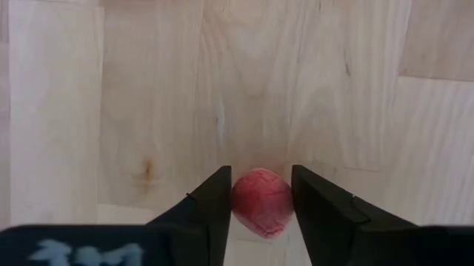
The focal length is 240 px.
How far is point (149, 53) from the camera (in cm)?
11.4
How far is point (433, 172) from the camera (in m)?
0.116
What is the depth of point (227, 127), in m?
0.117
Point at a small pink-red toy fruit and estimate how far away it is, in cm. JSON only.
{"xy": [261, 201], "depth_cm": 9.4}
